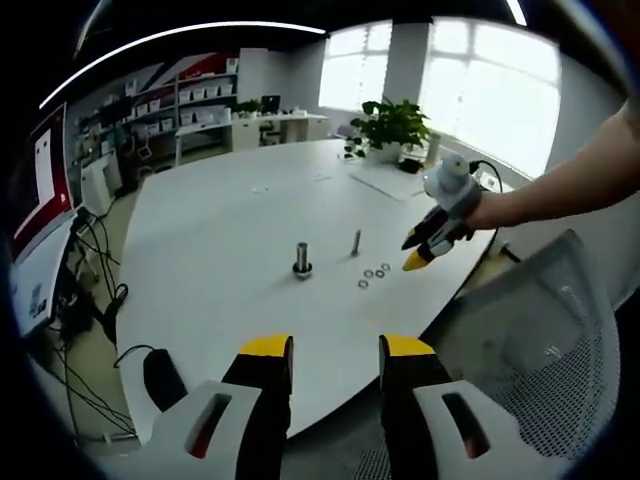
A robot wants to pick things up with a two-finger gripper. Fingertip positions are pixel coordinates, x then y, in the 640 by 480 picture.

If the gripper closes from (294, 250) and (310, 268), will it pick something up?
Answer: Yes

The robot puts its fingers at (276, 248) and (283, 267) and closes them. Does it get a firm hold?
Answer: No

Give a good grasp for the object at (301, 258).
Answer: [[285, 261], [318, 257]]

